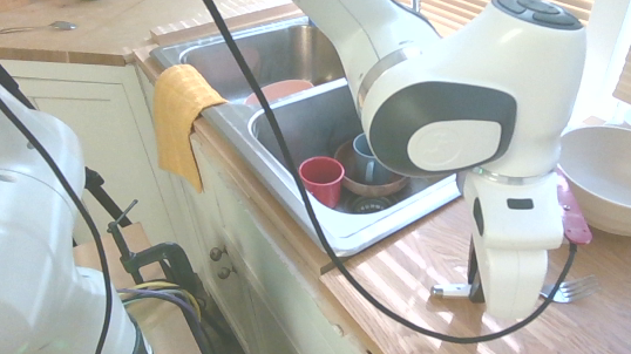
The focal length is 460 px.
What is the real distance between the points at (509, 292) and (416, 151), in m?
0.15
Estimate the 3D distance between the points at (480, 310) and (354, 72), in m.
0.31
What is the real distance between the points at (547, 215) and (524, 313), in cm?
9.2
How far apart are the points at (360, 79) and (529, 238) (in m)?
0.19
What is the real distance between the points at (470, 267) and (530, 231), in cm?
18.8
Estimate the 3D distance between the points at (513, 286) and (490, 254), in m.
0.03
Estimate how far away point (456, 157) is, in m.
0.34
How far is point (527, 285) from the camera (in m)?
0.38
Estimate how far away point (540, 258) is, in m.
0.38
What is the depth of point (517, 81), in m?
0.33
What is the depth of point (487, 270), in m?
0.39
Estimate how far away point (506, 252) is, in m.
0.38
